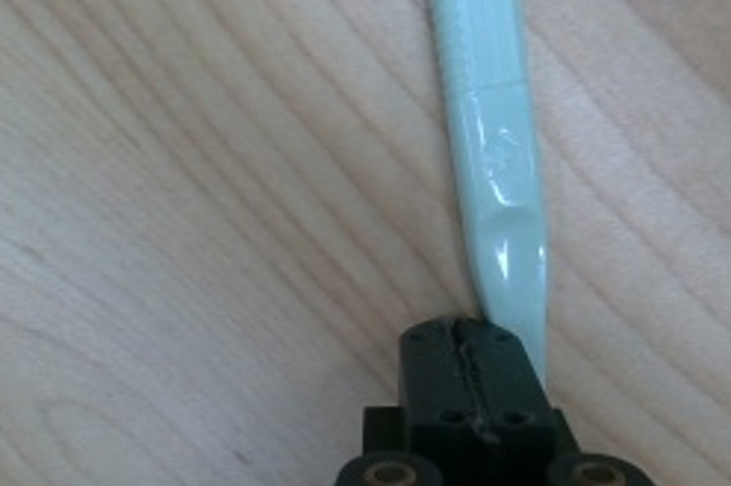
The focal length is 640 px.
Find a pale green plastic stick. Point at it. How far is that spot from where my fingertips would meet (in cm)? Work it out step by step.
Where the fingertips would meet: at (453, 375), depth ≈ 11.2 cm
Pale green plastic stick: at (502, 163), depth ≈ 9.7 cm
Ahead = object depth - fingertip depth = 9.7 - 11.2 = -1.5 cm
Right of the fingertips ≈ 0.6 cm
Down from the fingertips ≈ -3.3 cm
Distance = √(ahead² + right² + down²) = √((-1.5)² + 0.6² + (-3.3)²) = 3.7 cm
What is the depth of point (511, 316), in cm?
10.2
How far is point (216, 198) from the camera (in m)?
0.101
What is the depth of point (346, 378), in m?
0.108
